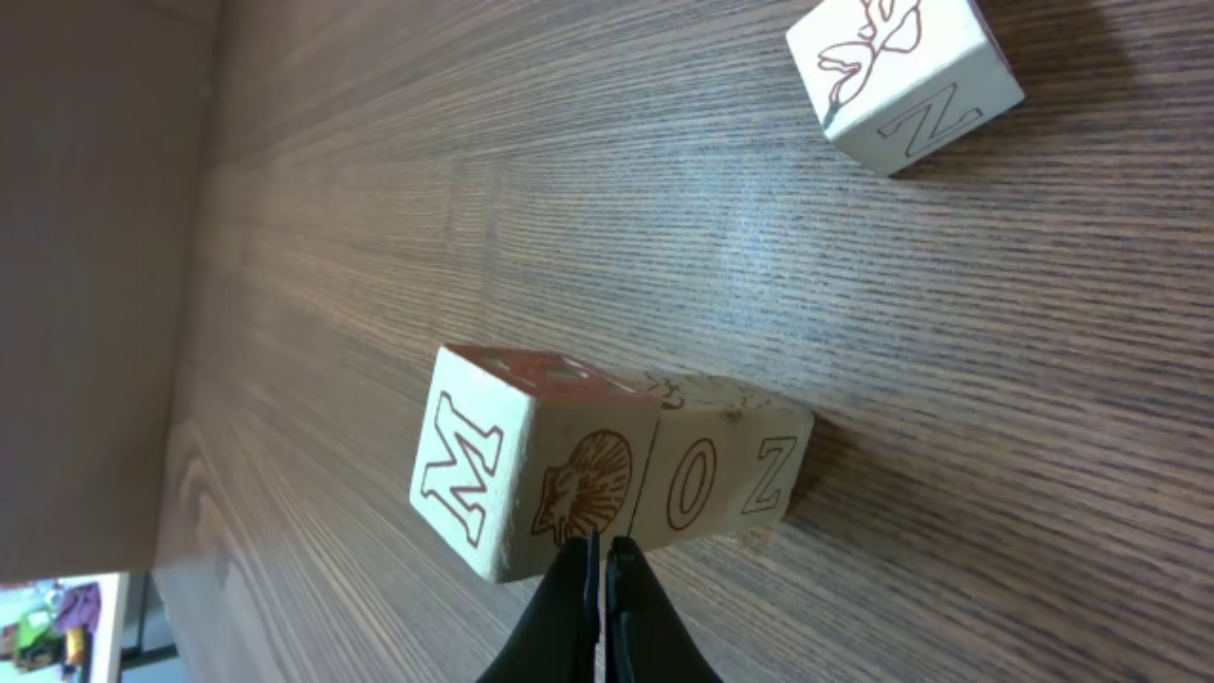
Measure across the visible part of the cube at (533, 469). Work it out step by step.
Real size ≈ 3.9 cm
Endpoints: (420, 445), (637, 491)
Size in the image = √((637 - 420)² + (491 - 445)²) = 222 px
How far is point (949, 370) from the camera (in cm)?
13.2
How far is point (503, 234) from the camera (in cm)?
25.9
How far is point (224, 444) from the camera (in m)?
0.565
